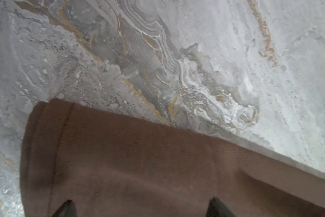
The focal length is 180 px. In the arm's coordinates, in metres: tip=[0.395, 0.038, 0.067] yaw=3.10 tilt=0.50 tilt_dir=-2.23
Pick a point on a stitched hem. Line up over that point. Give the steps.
Stitched hem: at (43, 147)
Spot straight below the gripper: (121, 175)
Gap right in the image ≈ -0.051 m
Gap up in the image ≈ 0.022 m
Image right, in the arm's axes = (cos(yaw), sin(yaw)) = (cos(3.10), sin(3.10)) = (-0.999, 0.042)
Image up, in the arm's axes = (-sin(yaw), cos(yaw)) = (-0.042, -0.999)
Move = gap right × image right + gap up × image up = -0.051 × (-0.999, 0.042) + 0.022 × (-0.042, -0.999) = (0.050, -0.024) m
Target = tip + move = (0.395, 0.038) + (0.050, -0.024) = (0.445, 0.014) m
Distance to move = √(0.050² + (-0.024)²) = 0.055 m
Already lined up (within 0.02 m)? 0.055 ≥ 0.02, so no
